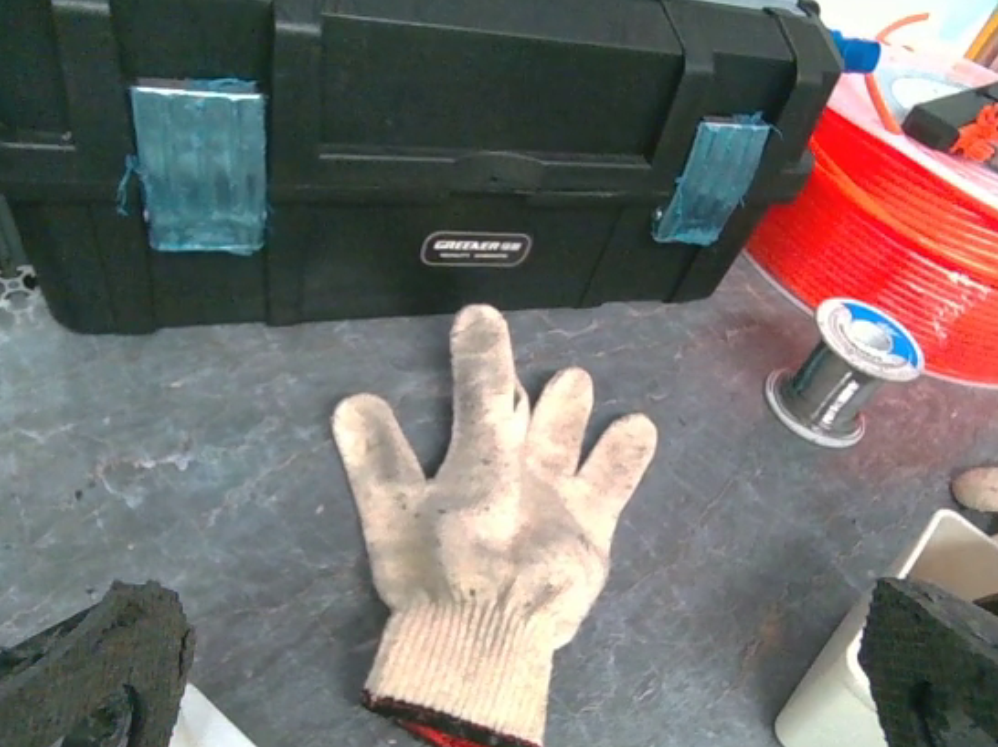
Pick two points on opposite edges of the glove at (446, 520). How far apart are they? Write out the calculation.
Real span ~ 12.3 cm
Edges: (349, 485), (606, 580)
Span in the image = sqrt((606 - 349)**2 + (580 - 485)**2) = 274 px
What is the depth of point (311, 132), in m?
0.301
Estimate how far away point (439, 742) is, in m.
0.258
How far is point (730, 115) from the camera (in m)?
0.365
